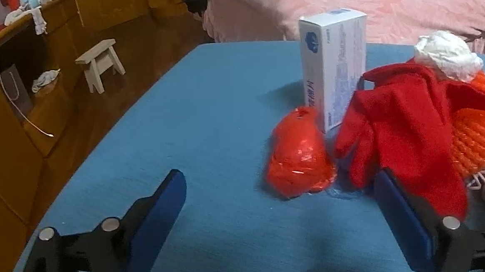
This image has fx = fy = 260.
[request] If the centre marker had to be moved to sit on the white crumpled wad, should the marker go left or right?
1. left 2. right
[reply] 2
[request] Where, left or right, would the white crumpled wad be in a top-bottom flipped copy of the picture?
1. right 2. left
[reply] 1
